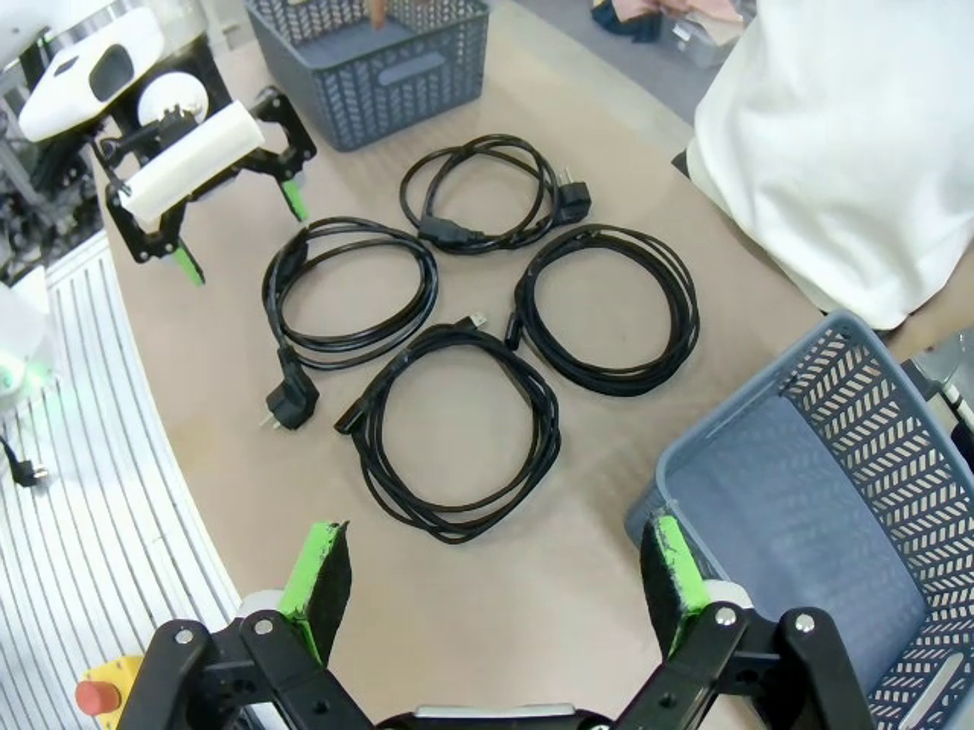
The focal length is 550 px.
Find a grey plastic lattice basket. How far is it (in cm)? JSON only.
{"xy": [819, 493], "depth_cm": 41.7}
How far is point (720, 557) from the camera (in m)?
0.396
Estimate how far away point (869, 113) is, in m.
0.365
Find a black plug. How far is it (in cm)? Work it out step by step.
Position in the image: (292, 402)
Edge pixels: (279, 385), (319, 395)
Size in pixels = sqrt((319 - 279)^2 + (395 - 385)^2) = 41 px
Physical size: about 3.4 cm
Depth = focal length * physical size / size in pixels = 550 * 3.4 / 41 = 45.6 cm
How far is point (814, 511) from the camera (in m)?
0.409
